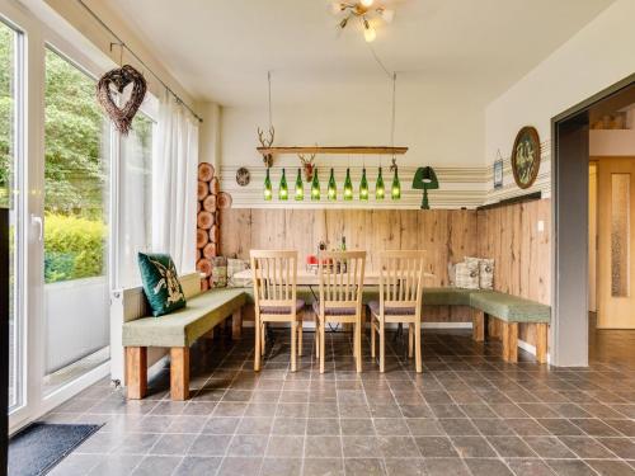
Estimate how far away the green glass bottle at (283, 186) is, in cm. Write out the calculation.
Endpoints: (283, 168), (283, 200)
Real size: about 33.8 cm
Size in the image = 200 - 168 = 32 px
Focal length: about 400 px
Depth = focal length * real size / size in the image = 400 * 33.8 / 32 = 422.5 cm
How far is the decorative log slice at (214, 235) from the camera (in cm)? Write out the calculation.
Endpoints: (214, 223), (214, 243)
Real size: about 24.5 cm
Size in the image = 243 - 223 = 20 px
Depth = focal length * real size / size in the image = 400 * 24.5 / 20 = 490.0 cm
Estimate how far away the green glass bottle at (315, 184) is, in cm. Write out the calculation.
Endpoints: (315, 167), (315, 200)
Real size: about 34.5 cm
Size in the image = 200 - 167 = 33 px
Depth = focal length * real size / size in the image = 400 * 34.5 / 33 = 418.2 cm
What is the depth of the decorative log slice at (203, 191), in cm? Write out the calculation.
Endpoints: (202, 181), (201, 200)
Real size: about 23.9 cm
Size in the image = sqrt((202 - 201)^2 + (200 - 181)^2) = 19 px
Depth = focal length * real size / size in the image = 400 * 23.9 / 19 = 503.2 cm
